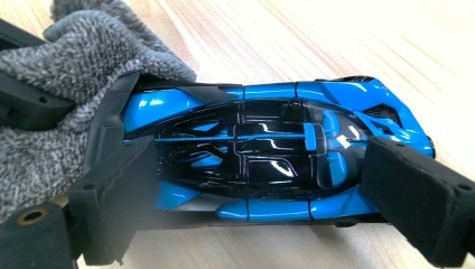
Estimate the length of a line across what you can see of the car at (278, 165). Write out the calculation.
Actual size: about 6.2 cm
Edges: (277, 83), (279, 222)
Size in the image = sqrt((279 - 277)^2 + (222 - 83)^2) = 139 px
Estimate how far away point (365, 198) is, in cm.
9.6
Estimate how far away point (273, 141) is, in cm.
9.3
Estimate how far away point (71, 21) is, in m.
0.102
